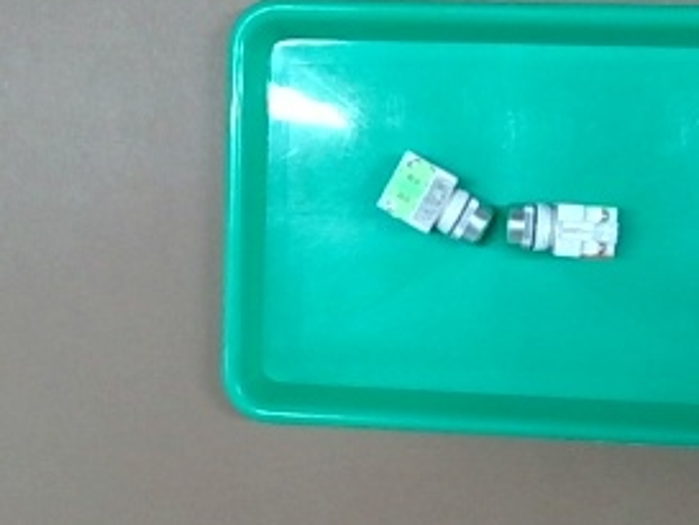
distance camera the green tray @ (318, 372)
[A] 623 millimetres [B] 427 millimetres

A

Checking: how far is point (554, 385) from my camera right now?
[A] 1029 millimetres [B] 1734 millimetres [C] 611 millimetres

C

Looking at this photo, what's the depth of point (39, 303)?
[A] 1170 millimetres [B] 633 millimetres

B

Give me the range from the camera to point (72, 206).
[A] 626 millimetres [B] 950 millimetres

A

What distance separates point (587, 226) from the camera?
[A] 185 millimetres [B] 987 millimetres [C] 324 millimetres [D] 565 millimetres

D

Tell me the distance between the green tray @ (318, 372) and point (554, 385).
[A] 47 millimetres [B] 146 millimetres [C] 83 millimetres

B

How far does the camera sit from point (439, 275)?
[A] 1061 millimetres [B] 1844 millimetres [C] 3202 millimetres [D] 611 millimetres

D

